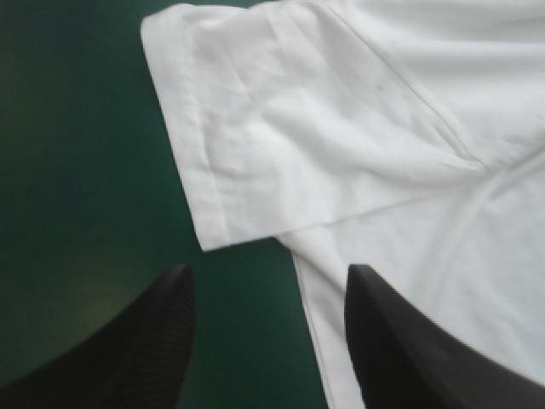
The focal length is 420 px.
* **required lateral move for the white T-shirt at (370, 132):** Right
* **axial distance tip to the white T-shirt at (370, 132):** 169 millimetres
